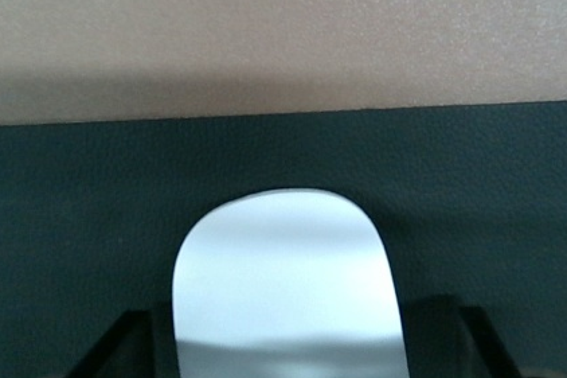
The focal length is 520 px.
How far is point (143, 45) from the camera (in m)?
0.139
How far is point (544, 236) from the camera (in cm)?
15.2
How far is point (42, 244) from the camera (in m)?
0.147
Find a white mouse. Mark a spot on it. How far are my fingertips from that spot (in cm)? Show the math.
Where the fingertips would meet: at (307, 318), depth: about 16.4 cm
White mouse: at (286, 304), depth: about 14.1 cm
Ahead = object depth - fingertip depth = 14.1 - 16.4 = -2.3 cm
Right of the fingertips: about -0.4 cm
Down from the fingertips: about -1.3 cm
Straight-line distance = sqrt(ahead^2 + right^2 + down^2) = sqrt((-2.3)^2 + (-0.4)^2 + (-1.3)^2) = 2.7 cm
